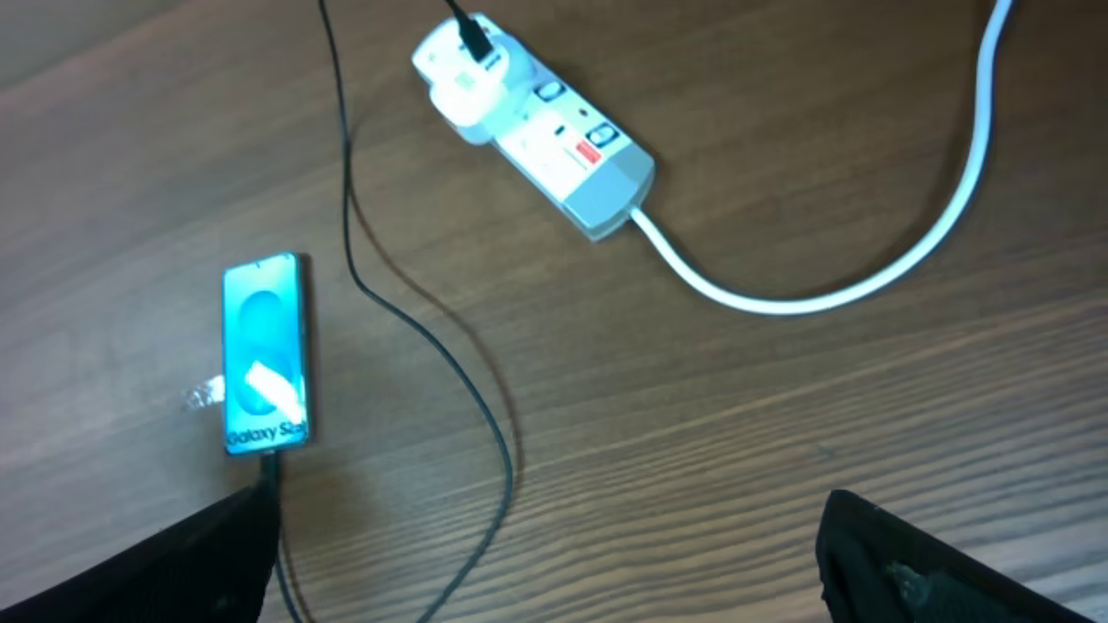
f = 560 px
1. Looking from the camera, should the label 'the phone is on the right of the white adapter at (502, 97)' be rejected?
yes
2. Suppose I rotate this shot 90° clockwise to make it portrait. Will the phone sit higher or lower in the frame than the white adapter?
higher
